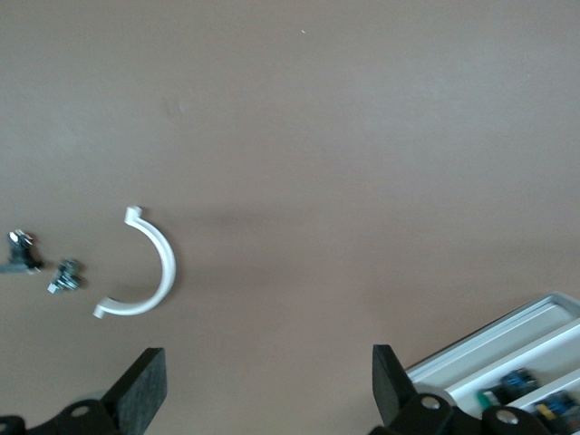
A string stretched from the cabinet seen at column 507, row 349 to the spot at column 406, row 74 would measure 43.0 cm.
The distance from the spot at column 384, row 133 to the spot at column 296, row 32 is 19.0 cm.
The z-distance from the camera to the cabinet seen at column 507, row 349 is 52.0 cm.
The distance between the lens and the spot at column 406, row 74 is 49.6 cm.
Looking through the camera, the spot at column 384, row 133 is about 51.2 cm away.
